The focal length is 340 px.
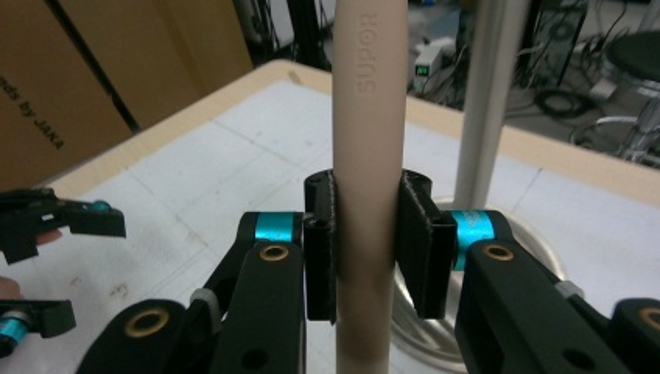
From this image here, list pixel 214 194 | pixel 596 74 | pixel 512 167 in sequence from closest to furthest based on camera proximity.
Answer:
pixel 512 167, pixel 214 194, pixel 596 74

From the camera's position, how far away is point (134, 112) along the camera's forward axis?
177.8cm

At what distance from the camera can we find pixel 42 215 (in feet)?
0.801

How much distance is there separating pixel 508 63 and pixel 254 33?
222.7cm

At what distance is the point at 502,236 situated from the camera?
3.10 inches

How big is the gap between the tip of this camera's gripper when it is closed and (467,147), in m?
0.090

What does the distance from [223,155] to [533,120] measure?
136.8cm

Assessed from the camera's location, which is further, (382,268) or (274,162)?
(274,162)

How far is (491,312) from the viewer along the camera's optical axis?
0.058 m

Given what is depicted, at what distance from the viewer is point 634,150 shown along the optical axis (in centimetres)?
98.6

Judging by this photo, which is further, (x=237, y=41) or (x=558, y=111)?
(x=237, y=41)

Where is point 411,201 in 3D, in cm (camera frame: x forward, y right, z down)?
(8.5, 2.0, 0.4)

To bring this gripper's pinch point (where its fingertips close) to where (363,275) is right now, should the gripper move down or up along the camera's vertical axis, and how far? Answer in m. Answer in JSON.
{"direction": "down", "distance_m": 0.019}

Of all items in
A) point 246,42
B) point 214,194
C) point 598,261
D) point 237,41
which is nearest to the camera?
point 598,261

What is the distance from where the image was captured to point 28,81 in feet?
4.724

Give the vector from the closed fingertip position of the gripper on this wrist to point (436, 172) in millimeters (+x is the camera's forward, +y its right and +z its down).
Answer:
(225, 97, -20)

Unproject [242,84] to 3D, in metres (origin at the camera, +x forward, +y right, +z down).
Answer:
(0.581, -0.152, -0.174)

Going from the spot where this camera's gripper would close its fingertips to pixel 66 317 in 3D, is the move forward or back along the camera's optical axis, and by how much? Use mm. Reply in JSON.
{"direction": "forward", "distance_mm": 77}

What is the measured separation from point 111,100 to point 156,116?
0.229 metres

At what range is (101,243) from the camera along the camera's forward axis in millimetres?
340

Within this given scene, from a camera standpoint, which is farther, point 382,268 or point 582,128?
point 582,128

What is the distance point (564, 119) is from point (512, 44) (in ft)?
4.914

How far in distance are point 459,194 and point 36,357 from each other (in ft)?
1.105

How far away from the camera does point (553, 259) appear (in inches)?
9.66

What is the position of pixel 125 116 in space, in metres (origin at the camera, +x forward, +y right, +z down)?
(1.807, -1.102, -0.376)

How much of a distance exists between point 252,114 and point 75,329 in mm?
316

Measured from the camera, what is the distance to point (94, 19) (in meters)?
1.493
